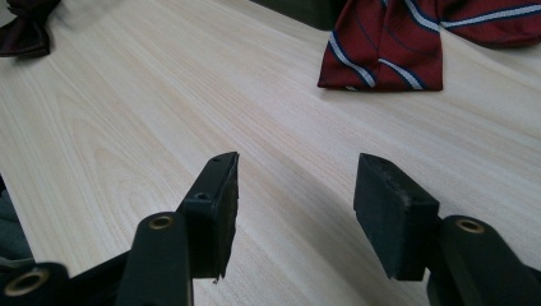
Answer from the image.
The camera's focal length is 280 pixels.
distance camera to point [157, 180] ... 6.8 inches.
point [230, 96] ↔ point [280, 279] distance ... 4.5 inches.
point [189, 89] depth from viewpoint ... 7.6 inches.
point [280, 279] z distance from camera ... 5.1 inches.
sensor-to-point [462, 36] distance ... 5.9 inches.
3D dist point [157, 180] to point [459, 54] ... 7.4 inches.
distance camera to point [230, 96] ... 7.2 inches.
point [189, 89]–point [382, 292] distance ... 6.5 inches.
